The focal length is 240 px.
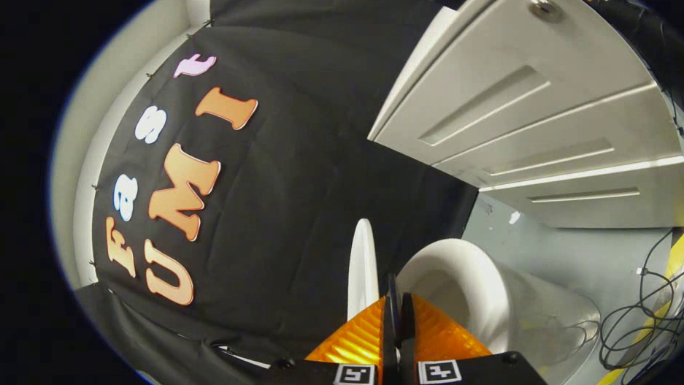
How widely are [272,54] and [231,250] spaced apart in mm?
1009

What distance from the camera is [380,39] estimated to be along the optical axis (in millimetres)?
916

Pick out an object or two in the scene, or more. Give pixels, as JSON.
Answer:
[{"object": "white panelled door", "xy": [544, 120]}, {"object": "toilet lid", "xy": [362, 267]}, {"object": "pale floor", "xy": [580, 252]}, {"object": "bowl", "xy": [467, 292]}, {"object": "yellow-and-black tape strip", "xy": [675, 248]}]

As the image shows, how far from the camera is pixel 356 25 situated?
0.895 metres

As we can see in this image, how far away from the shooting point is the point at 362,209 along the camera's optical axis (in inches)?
39.65

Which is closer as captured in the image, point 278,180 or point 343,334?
point 343,334

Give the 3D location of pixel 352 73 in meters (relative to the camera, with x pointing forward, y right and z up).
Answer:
(0.949, 0.015, 0.607)

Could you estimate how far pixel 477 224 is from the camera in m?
0.922

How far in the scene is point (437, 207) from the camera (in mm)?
1061

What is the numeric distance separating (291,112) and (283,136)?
0.126 metres

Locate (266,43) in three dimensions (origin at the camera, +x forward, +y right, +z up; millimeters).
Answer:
(900, -424, 812)

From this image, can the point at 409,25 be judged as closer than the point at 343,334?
No

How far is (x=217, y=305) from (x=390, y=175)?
111.6cm

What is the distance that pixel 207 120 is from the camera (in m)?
0.899

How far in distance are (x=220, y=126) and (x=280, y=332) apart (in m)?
1.138

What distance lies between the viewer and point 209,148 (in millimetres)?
905

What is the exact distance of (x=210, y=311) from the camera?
94.4cm

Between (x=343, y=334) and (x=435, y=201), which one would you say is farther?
(x=435, y=201)
